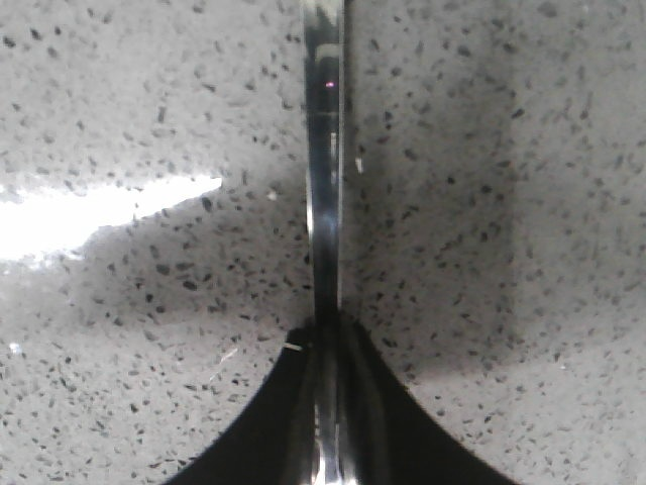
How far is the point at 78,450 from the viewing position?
13.0 cm

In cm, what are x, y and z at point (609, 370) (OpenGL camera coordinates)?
(7.7, -3.7, -13.4)

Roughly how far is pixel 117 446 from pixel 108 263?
52 mm

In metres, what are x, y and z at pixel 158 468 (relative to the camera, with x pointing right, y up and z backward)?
(-0.043, -0.063, -0.134)

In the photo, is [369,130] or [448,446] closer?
[448,446]

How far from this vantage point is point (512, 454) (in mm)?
141

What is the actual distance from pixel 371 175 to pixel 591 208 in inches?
2.09

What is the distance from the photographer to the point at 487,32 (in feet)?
0.34

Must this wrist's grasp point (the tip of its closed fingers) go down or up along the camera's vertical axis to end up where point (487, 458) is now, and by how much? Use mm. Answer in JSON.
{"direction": "down", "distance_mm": 32}

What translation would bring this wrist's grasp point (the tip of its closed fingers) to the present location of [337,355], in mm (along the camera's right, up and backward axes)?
(1, 1, -8)

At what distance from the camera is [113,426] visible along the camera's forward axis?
0.421 feet

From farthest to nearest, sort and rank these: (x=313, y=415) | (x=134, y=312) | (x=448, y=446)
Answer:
1. (x=134, y=312)
2. (x=313, y=415)
3. (x=448, y=446)

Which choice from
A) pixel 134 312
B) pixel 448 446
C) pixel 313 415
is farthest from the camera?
pixel 134 312

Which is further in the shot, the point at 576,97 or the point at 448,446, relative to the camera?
the point at 576,97

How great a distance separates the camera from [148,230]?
11.1 cm

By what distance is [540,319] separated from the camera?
127mm

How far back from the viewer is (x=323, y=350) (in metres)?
0.12

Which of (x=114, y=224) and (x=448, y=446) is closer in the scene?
(x=448, y=446)

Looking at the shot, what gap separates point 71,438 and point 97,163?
7.3 cm

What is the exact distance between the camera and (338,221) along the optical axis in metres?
0.11

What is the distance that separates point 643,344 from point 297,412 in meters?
0.10

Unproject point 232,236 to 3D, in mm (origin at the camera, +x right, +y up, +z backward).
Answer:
(-20, -1, -113)

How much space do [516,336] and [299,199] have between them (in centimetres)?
6.7

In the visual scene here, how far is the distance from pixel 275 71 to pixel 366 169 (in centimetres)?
2.8

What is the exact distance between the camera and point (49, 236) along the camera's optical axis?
0.11 meters

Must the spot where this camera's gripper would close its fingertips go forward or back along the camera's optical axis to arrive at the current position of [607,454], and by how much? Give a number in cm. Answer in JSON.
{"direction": "forward", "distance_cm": 2.8}

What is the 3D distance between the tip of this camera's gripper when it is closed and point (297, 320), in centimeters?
1.4
